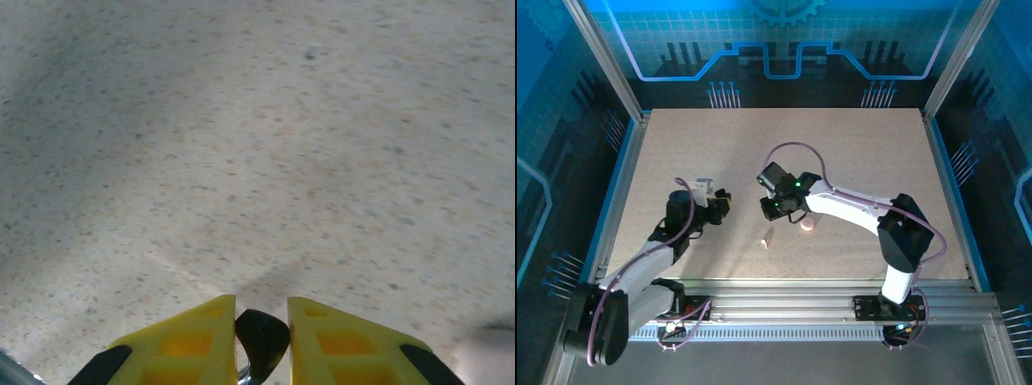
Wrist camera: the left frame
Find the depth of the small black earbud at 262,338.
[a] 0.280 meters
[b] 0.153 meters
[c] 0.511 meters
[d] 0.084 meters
[d] 0.084 meters

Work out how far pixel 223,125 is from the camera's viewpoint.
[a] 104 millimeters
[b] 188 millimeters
[b] 188 millimeters

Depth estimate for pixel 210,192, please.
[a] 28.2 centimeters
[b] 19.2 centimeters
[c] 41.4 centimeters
[b] 19.2 centimeters

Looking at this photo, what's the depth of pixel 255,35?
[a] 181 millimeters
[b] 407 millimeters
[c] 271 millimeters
[a] 181 millimeters

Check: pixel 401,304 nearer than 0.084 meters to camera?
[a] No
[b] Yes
[a] No

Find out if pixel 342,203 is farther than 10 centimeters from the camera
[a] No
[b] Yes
[b] Yes

